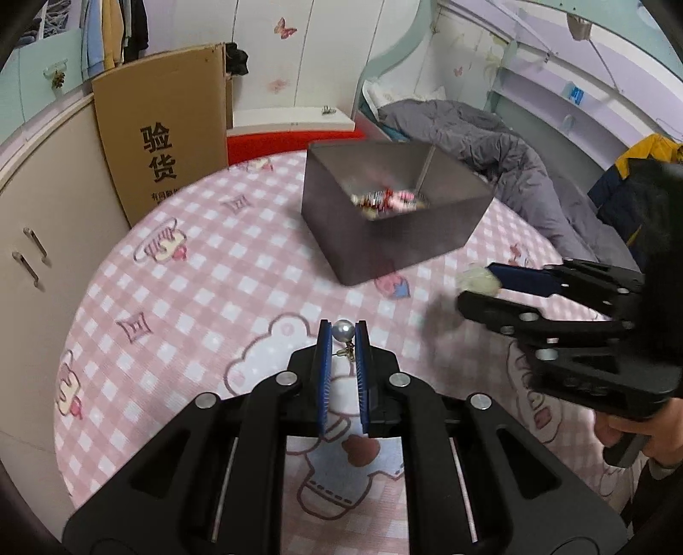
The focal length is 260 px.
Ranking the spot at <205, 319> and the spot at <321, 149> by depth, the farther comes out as the spot at <321, 149>.
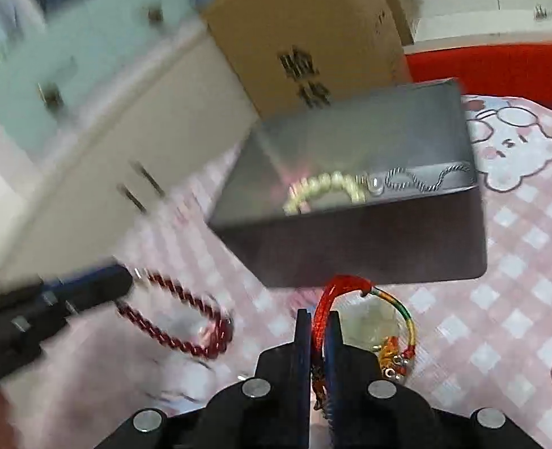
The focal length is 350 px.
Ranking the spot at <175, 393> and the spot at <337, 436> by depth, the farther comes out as the spot at <175, 393>.
